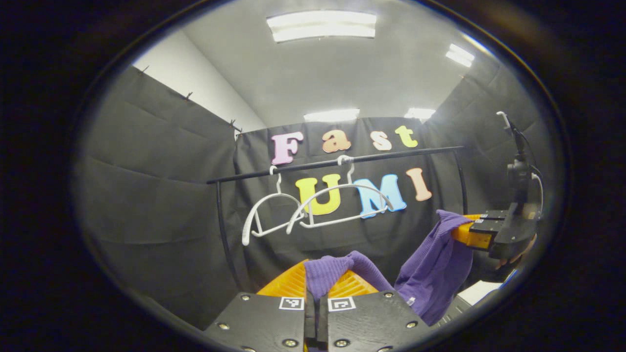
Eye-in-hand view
> Can you tell if the spot at pixel (418, 93) is more than 1000mm away from the camera? Yes or no?
Yes
> Find the depth of the black rail at (315, 165). [mm]
478
> How much more distant than the spot at pixel (263, 242) is the spot at pixel (237, 152) in mm?
390
> How much farther into the scene does the spot at pixel (397, 110) lie than the spot at pixel (416, 241) in mm?
1895
> what is distance of the spot at pixel (212, 88) to the camera
[mm]
1302
> How far does the camera sit from the spot at pixel (369, 170) in mm?
1060
> How far apart, point to point, are the spot at pixel (237, 152) and the black rail at (315, 165) in mm?
1191
